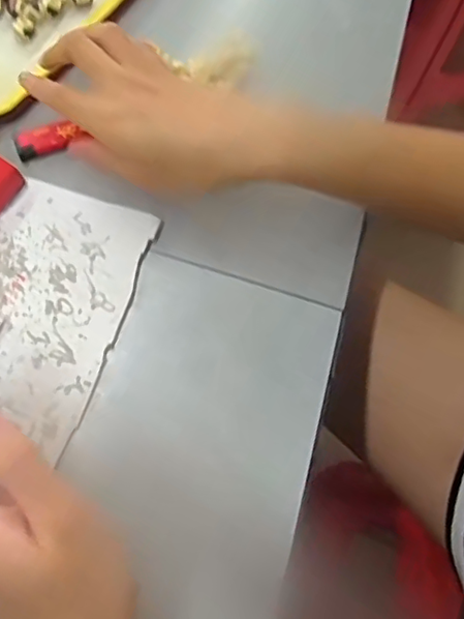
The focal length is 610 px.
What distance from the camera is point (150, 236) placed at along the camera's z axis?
1.245ft

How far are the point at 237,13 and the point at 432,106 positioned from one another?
61.1cm

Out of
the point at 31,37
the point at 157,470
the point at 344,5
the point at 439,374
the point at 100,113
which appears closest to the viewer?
the point at 100,113

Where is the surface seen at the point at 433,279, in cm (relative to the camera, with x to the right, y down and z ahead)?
(16.4, -2.8, 53.2)

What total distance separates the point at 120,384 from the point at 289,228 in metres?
0.137

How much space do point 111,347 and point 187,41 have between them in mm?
634

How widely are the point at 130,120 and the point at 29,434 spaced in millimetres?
178

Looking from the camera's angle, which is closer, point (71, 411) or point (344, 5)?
point (71, 411)

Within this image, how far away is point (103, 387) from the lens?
0.352 metres

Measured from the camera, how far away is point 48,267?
370 mm

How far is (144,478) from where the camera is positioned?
0.347 m

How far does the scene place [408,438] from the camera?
0.486 m

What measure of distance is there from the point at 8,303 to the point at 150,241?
94 millimetres

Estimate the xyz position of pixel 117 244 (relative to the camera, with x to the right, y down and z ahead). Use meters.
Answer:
(-0.072, -0.041, 0.378)

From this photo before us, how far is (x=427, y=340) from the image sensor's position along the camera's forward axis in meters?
0.509

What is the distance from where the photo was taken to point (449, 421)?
19.28 inches

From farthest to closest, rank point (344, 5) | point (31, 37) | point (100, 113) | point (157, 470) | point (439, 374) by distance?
1. point (344, 5)
2. point (439, 374)
3. point (31, 37)
4. point (157, 470)
5. point (100, 113)

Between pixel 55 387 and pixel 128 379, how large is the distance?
0.042 metres

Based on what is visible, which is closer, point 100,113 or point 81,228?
point 100,113

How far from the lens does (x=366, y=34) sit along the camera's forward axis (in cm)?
81.3

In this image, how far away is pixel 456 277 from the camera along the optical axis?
0.525m

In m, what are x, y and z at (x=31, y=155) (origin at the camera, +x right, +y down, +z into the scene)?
(-0.136, -0.103, 0.390)

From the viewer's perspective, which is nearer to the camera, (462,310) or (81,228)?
(81,228)
